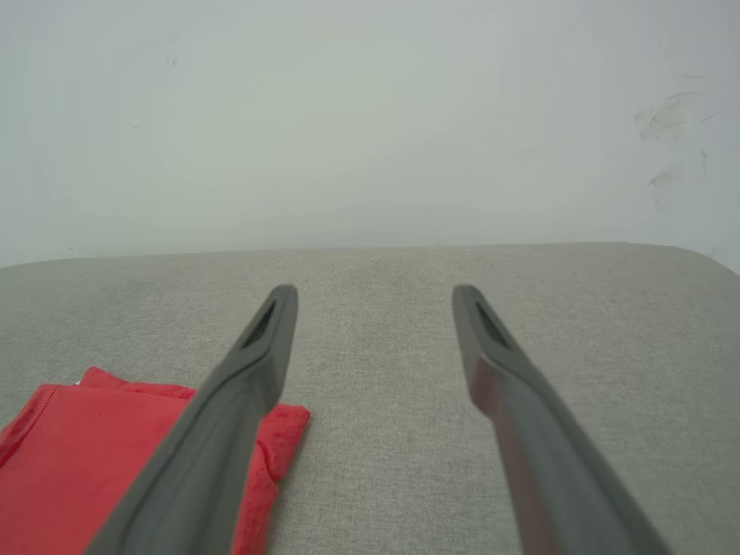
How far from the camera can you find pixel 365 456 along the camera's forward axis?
10.16 inches

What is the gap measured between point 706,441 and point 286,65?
64.7 cm

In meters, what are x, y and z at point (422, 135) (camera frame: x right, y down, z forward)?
(0.083, -0.226, 0.613)

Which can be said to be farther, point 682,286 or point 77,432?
point 682,286

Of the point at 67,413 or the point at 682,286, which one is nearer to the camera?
the point at 67,413

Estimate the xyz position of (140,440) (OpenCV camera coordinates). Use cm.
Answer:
(-16.0, 11.3, 26.6)

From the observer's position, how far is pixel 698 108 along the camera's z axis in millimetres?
541

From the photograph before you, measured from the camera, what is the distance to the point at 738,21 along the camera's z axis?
1.580 feet

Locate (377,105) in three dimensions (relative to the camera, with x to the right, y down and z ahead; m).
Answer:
(0.012, -0.267, 0.598)

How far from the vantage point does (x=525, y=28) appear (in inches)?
20.54

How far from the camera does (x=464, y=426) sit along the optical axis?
10.61 inches

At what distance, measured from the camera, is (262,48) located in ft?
1.884

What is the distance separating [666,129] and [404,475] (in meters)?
0.628

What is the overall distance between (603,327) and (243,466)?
35.8 centimetres

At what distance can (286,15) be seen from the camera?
548 mm

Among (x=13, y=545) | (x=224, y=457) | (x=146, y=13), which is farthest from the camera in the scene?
(x=146, y=13)

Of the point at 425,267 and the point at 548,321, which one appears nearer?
the point at 548,321

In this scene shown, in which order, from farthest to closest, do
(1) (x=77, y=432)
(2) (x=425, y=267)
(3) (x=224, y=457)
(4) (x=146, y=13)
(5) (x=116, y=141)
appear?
(5) (x=116, y=141)
(4) (x=146, y=13)
(2) (x=425, y=267)
(1) (x=77, y=432)
(3) (x=224, y=457)

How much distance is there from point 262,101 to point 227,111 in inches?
2.52

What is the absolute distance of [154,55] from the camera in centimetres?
59.8

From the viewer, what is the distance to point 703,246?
0.645 m

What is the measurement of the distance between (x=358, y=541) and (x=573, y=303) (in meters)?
0.287

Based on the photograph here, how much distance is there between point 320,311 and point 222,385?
32.1 centimetres
